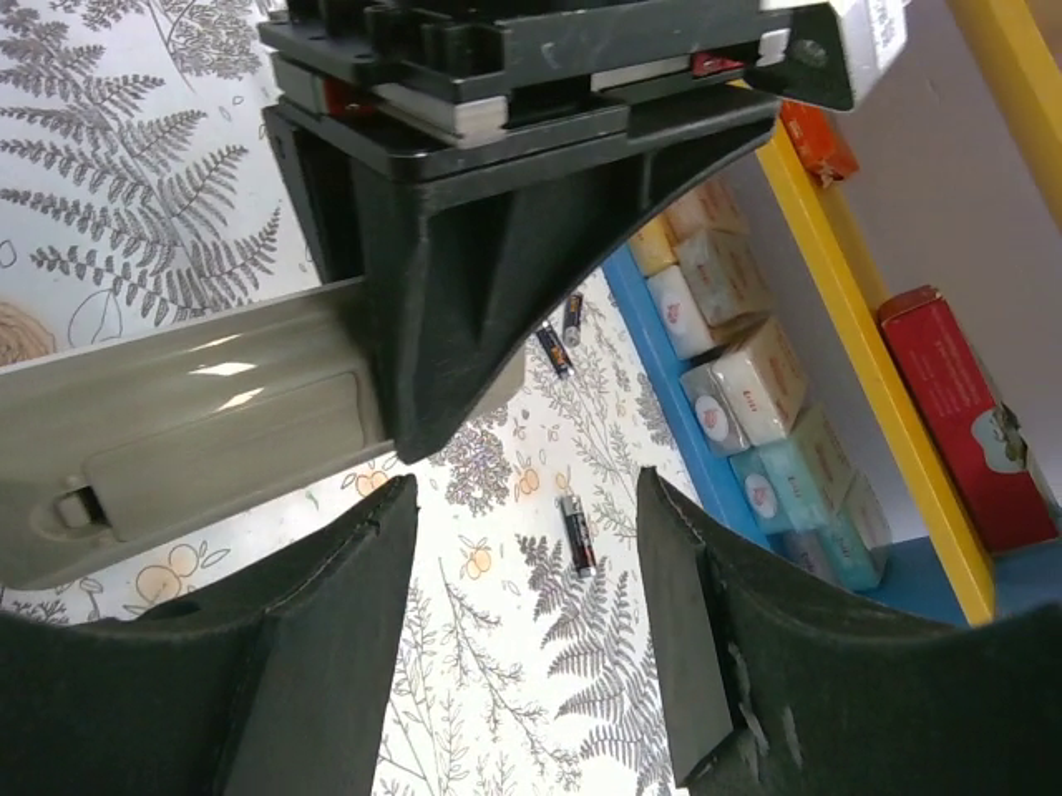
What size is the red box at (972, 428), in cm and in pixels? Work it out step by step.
True span ~ 19.0 cm
Edge pixels: (907, 293), (1029, 543)
Span in pixels = sqrt((1029 - 907)**2 + (543 - 293)**2) = 278 px
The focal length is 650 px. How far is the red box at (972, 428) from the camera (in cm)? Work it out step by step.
Distance from the camera = focal length * true span / span in pixels = 650 * 19.0 / 278 = 44.4 cm
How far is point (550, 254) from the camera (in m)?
0.148
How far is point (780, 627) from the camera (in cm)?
6.5
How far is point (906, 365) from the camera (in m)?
0.437
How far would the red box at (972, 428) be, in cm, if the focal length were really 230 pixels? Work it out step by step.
Distance from the camera = focal length * true span / span in pixels = 230 * 19.0 / 278 = 15.7 cm
